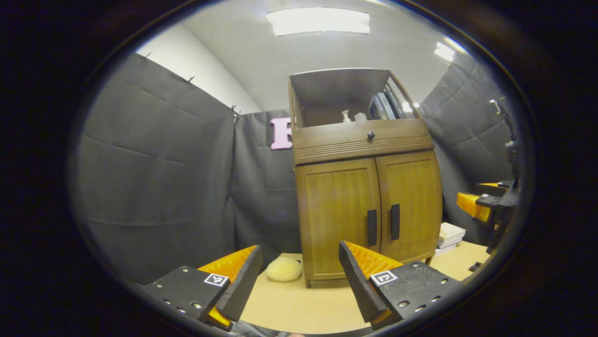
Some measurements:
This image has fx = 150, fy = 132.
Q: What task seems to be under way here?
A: Possibly approaching the cabinet; it's not clear
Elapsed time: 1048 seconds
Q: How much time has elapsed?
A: The elapsed time is 1048 seconds.
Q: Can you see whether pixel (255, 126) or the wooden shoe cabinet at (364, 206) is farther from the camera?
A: pixel (255, 126)
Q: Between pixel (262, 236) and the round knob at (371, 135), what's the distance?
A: 109 centimetres
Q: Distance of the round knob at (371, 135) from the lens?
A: 55 centimetres
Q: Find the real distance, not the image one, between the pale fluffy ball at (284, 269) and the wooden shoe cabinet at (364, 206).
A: 54 centimetres
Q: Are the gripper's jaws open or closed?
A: Open
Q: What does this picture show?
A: A fisheye view from a gripper with black and orange fingers, facing a brown wooden cabinet with dark curtains around it and a yellowish rounded object on the floor or table surface beside it.
